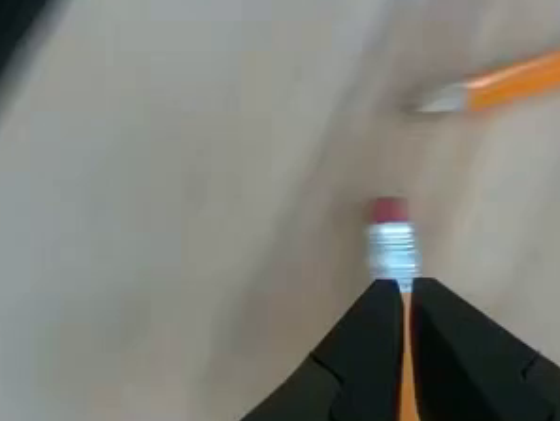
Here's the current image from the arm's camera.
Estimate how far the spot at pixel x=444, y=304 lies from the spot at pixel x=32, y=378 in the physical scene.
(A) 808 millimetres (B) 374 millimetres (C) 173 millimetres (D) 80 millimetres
D
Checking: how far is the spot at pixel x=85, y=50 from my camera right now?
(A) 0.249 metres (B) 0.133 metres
B
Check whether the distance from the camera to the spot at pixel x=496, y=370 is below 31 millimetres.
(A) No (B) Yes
A
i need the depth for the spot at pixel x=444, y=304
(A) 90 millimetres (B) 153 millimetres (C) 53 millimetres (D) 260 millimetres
A
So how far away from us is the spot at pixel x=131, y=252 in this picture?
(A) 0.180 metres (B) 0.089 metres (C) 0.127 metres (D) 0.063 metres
C
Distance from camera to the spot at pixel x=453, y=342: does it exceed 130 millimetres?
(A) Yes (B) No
B
